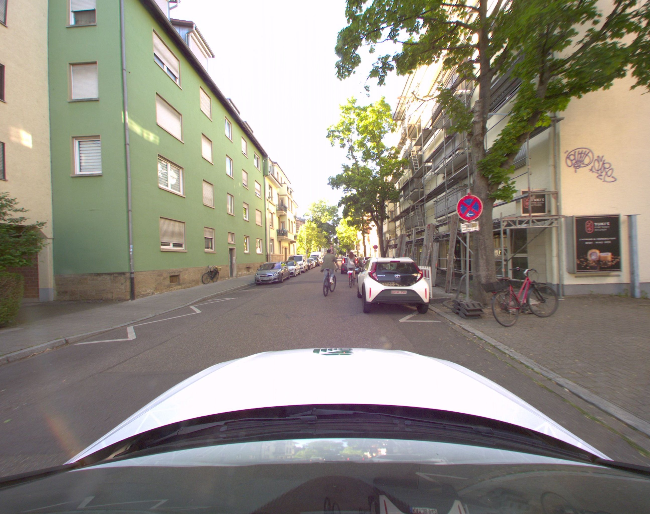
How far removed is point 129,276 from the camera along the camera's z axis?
973 cm

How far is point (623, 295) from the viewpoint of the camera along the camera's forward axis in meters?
7.01

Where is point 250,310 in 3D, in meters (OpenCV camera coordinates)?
(-2.46, 1.69, 7.58)

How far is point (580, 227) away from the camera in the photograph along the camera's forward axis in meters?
6.87

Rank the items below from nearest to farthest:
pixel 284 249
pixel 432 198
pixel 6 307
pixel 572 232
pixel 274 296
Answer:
1. pixel 6 307
2. pixel 572 232
3. pixel 274 296
4. pixel 432 198
5. pixel 284 249

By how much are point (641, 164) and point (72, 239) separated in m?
19.6

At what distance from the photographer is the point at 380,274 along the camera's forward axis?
6417mm

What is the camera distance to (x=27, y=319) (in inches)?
275

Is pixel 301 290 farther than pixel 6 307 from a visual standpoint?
Yes

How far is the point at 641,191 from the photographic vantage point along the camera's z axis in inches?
276

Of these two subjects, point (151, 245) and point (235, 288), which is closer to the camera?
point (151, 245)

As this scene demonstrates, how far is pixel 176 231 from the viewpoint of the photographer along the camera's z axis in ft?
42.1

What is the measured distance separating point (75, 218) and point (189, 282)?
5.42 m

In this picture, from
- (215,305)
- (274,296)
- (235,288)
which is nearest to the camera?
(215,305)

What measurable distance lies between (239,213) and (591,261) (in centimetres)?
2077

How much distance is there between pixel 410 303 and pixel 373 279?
1157mm

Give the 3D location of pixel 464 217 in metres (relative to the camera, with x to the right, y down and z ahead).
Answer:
(3.19, -0.88, 5.75)

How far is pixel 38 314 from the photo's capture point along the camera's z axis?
7529 millimetres

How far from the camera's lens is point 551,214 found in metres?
6.73

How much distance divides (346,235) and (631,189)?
49036mm

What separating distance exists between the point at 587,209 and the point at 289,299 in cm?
975

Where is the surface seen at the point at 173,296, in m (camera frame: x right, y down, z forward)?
(-6.89, 1.79, 10.72)

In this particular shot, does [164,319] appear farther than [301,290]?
No
